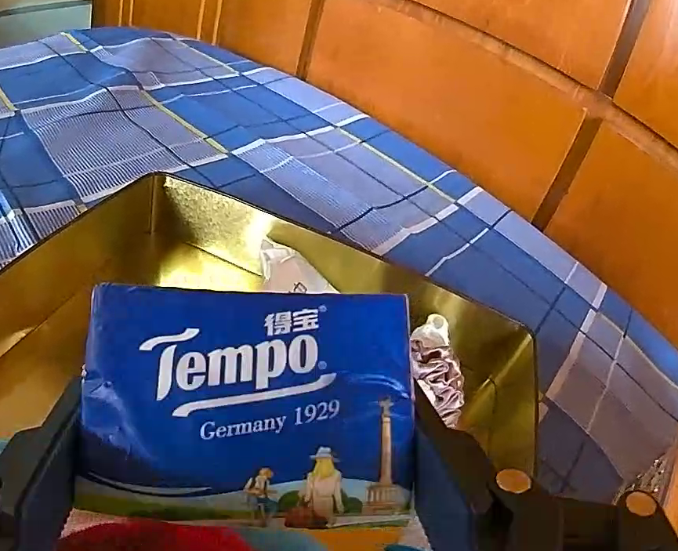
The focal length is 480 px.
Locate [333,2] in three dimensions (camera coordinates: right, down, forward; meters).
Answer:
(0.007, -0.367, 0.579)

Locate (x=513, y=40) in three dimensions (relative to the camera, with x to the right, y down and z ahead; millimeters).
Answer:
(203, -249, 459)

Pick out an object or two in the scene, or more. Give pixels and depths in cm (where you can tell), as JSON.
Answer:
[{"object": "blue tissue pack", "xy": [250, 399], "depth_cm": 9.7}, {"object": "gold tray", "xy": [167, 207], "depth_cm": 32.0}, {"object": "wooden wall panel", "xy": [645, 113]}]

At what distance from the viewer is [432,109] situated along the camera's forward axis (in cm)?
55.9

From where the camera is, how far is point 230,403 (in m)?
0.096

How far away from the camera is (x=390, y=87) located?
58.3cm

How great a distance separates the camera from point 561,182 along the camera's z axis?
490 mm

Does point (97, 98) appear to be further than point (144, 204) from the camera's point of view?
Yes

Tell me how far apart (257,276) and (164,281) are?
0.211ft

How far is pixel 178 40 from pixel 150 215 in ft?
1.640

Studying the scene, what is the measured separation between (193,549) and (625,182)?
0.504 m

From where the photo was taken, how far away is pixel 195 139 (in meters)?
0.451

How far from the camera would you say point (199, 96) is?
1.743 feet

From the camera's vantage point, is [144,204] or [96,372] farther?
[144,204]

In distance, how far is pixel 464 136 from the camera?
54.8 cm

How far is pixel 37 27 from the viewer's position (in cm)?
236.1

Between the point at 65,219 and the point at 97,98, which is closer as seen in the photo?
the point at 65,219

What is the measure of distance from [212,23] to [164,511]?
1.430 m
